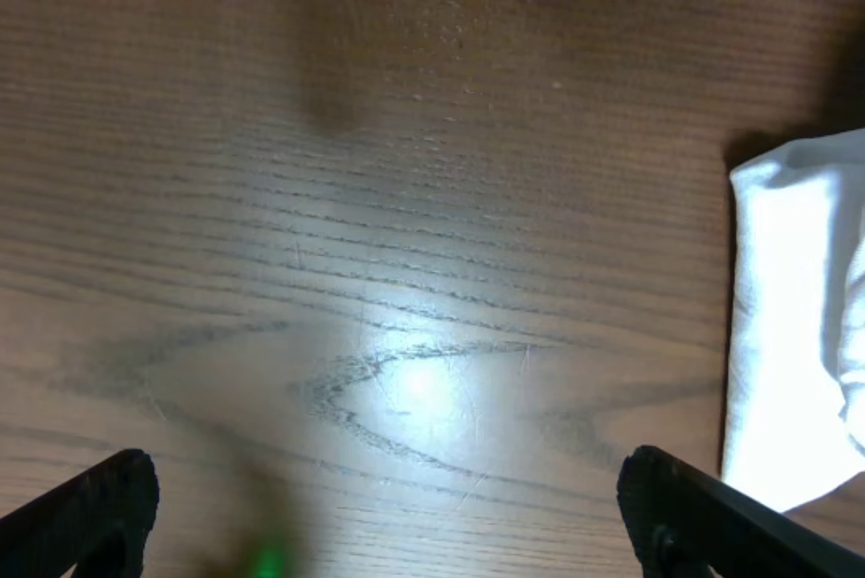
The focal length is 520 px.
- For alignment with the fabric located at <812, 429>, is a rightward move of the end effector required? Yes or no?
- yes
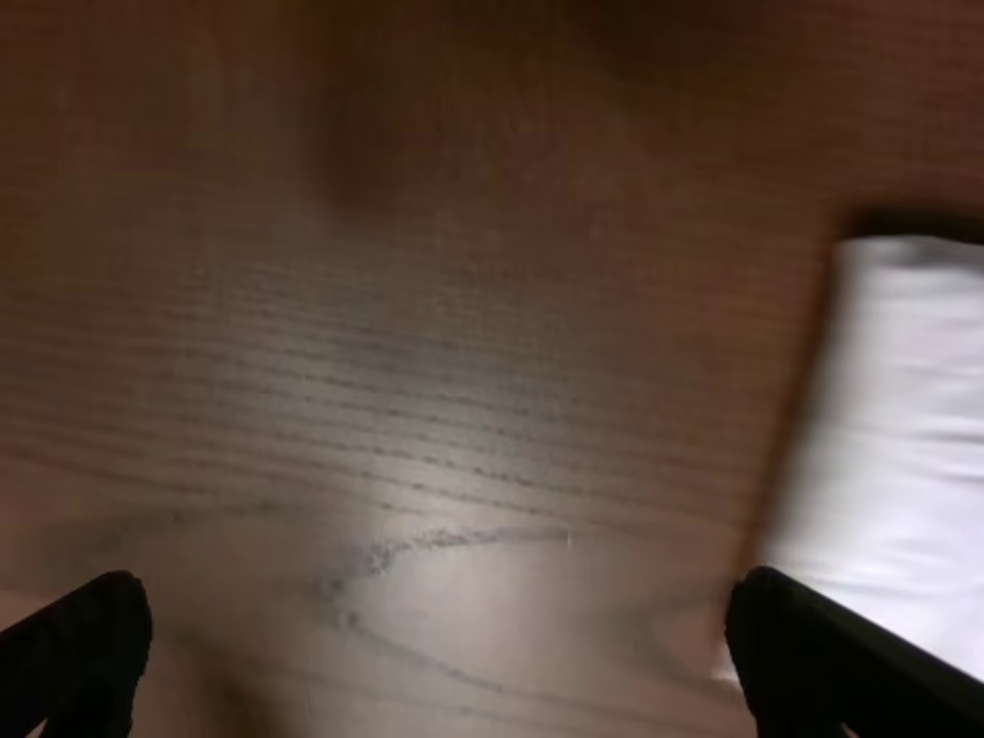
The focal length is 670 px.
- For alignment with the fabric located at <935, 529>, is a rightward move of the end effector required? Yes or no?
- yes
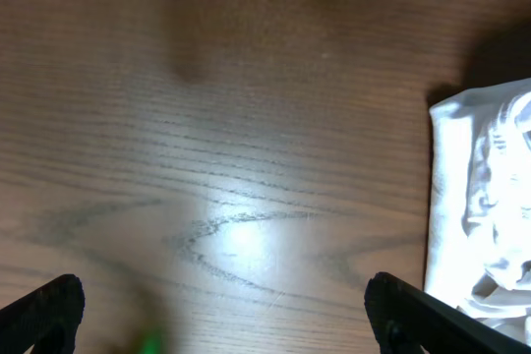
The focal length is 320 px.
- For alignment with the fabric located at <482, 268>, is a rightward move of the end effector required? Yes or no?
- yes
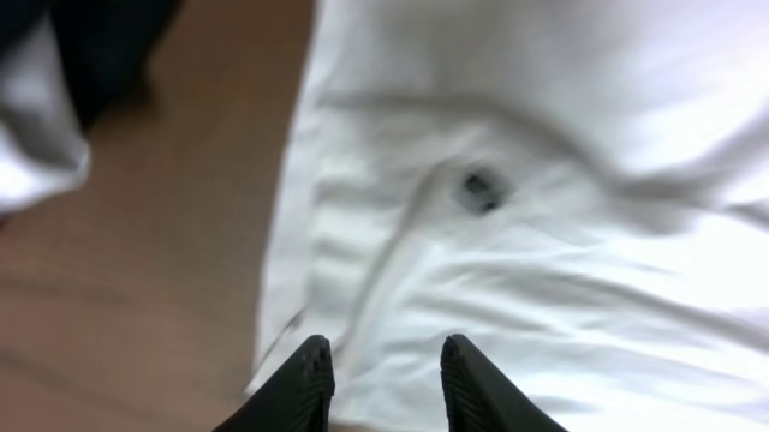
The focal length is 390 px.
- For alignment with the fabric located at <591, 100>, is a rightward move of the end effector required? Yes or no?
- yes
